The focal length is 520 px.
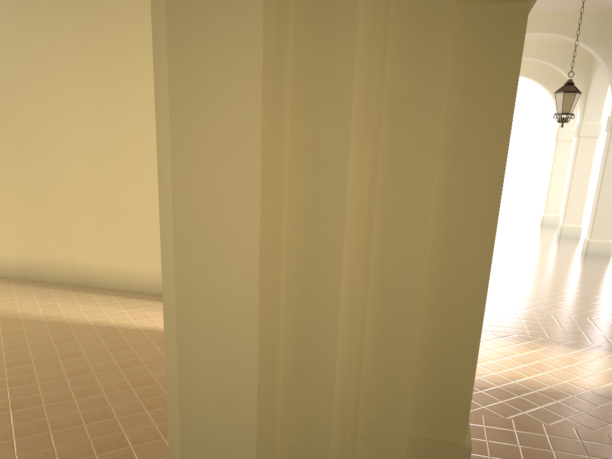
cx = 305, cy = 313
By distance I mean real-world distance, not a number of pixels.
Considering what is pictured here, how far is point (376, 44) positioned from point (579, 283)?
36.9 feet

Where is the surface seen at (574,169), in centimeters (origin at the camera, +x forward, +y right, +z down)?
(1884, 967, -517)

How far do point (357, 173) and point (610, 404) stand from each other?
5145 mm

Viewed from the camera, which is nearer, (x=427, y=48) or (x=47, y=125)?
(x=427, y=48)

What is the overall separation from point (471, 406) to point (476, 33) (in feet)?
12.5

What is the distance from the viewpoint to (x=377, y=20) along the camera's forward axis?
2437mm

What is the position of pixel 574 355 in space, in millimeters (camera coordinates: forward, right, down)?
(7459, 3828, 611)

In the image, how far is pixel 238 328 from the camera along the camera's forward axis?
6.72ft

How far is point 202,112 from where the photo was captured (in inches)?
72.8

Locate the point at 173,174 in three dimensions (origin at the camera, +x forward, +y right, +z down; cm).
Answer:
(194, -49, -51)

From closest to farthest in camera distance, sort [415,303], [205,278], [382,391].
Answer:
[205,278] → [415,303] → [382,391]

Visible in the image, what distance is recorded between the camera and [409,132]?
2.74 meters

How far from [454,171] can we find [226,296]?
91.2 inches

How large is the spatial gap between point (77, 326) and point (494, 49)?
6.65 meters

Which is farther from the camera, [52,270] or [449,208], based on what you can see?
[52,270]

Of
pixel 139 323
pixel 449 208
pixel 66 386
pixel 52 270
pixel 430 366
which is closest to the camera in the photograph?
pixel 449 208

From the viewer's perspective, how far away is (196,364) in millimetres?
2141

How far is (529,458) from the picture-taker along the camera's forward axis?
190 inches

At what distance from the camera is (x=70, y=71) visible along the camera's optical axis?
8903 mm

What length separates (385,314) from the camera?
9.97 ft

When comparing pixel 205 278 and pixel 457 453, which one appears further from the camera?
pixel 457 453

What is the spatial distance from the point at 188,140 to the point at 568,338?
782 centimetres

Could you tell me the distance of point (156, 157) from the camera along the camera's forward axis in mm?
8949
